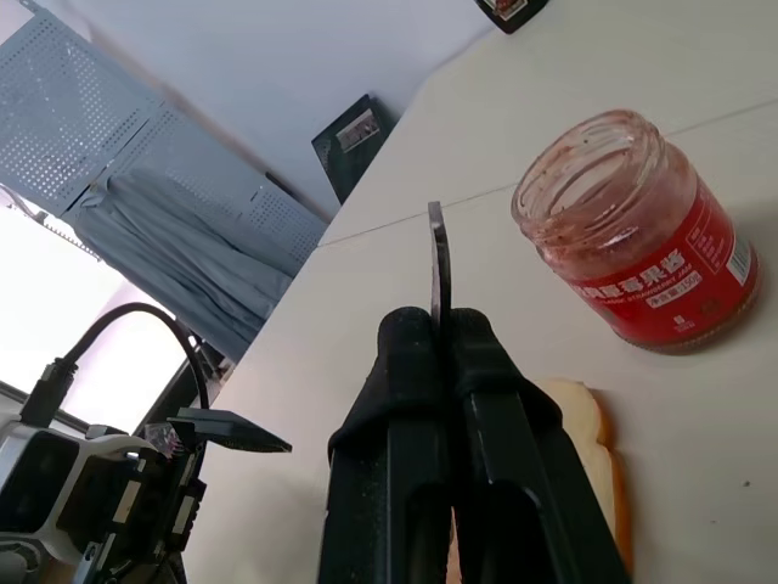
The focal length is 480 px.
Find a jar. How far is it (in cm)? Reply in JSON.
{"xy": [633, 239], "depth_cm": 15.4}
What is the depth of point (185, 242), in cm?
135.4
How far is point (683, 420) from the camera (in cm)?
17.2
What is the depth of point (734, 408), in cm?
16.1
